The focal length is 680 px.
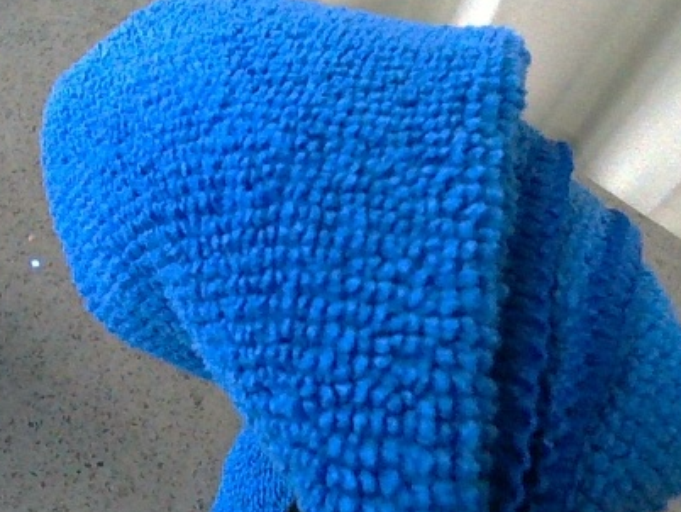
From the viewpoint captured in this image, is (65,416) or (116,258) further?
(65,416)

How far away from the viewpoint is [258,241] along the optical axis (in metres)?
0.069

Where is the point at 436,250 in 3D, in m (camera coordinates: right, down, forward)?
(0.009, -0.001, 0.065)

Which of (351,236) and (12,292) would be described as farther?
(12,292)

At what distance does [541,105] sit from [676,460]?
0.474 meters

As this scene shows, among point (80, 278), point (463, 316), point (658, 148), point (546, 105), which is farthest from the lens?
point (546, 105)

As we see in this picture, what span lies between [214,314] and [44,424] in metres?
0.283

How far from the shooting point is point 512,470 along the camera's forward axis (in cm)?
6.2

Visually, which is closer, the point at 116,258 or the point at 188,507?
the point at 116,258

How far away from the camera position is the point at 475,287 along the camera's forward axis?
0.063 meters

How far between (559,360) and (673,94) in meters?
0.411

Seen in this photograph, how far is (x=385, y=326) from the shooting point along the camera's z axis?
0.063 m

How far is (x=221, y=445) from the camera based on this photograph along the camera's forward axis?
32.4 centimetres

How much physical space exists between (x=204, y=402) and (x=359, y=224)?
28.6 centimetres

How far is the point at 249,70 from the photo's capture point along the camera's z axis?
0.079 meters

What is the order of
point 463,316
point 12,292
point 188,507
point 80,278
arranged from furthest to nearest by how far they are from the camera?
point 12,292 → point 188,507 → point 80,278 → point 463,316

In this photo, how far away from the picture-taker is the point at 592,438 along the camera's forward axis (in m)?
0.066

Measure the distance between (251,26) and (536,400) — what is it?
56mm

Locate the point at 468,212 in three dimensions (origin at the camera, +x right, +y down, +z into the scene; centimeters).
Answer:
(1.2, -0.4, 6.5)

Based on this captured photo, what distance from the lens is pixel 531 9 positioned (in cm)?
43.3

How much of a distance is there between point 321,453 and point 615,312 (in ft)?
0.112

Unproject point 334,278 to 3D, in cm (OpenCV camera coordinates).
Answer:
(-0.1, 0.2, 6.6)

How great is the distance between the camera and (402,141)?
0.070 m
